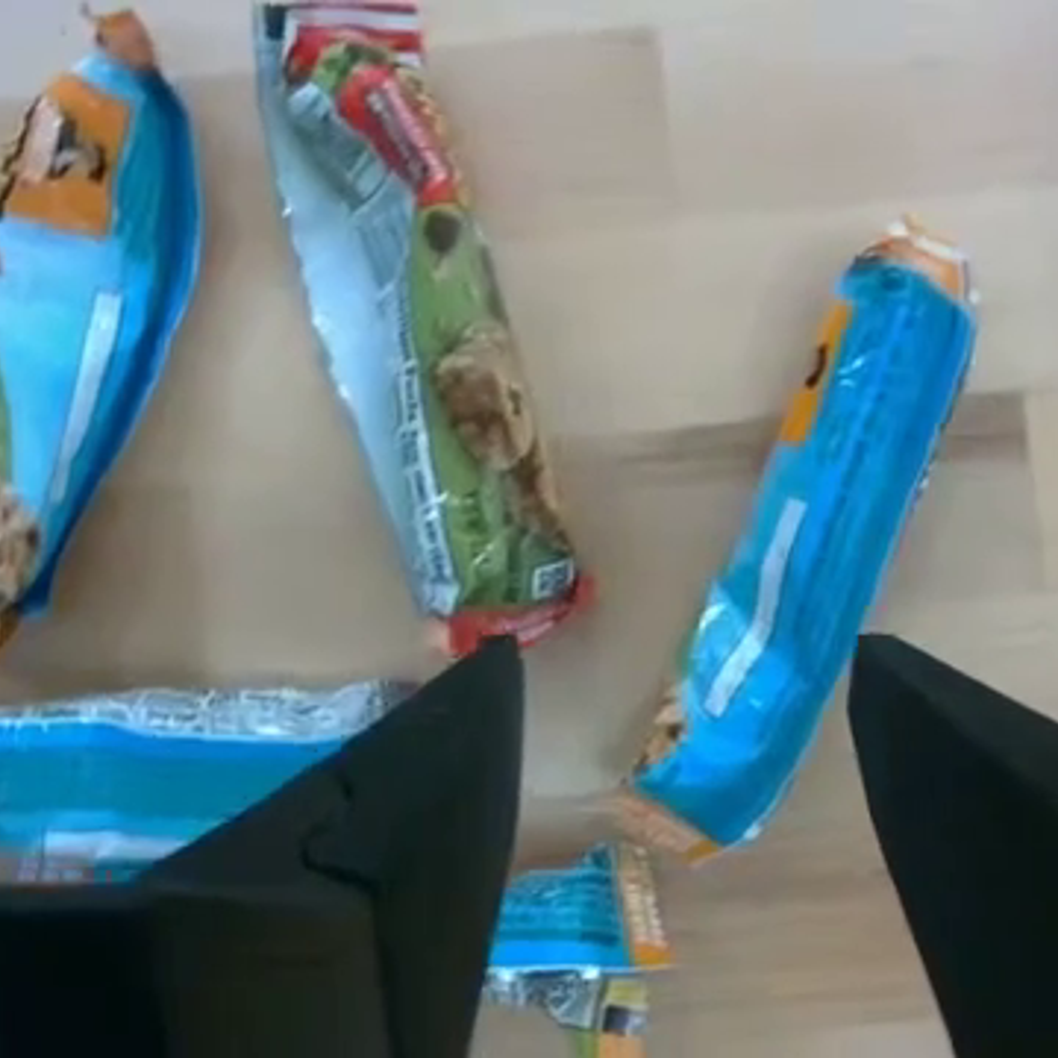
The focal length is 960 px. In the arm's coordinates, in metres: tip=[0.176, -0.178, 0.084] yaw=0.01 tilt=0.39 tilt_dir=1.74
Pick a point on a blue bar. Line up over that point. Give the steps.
Blue bar: pixel (815, 574)
Going straight down, the gripper lands at: (698, 632)
Gap right in the image: about 0.021 m
Gap up in the image: about 0.012 m
Image right, in the arm's axes = (cos(yaw), sin(yaw)) = (cos(0.01), sin(0.01)) = (1.000, 0.010)
Image up, in the arm's axes = (-sin(yaw), cos(yaw)) = (-0.010, 1.000)
Move = gap right * image right + gap up * image up = 0.021 * (1.000, 0.010) + 0.012 * (-0.010, 1.000) = (0.021, 0.012) m
Goal = tip + move = (0.176, -0.178) + (0.021, 0.012) = (0.197, -0.166) m
Distance to move = sqrt(0.021^2 + 0.012^2) = 0.024 m
Lined up to begin with (within 0.02 m)? 0.024 >= 0.02, so no
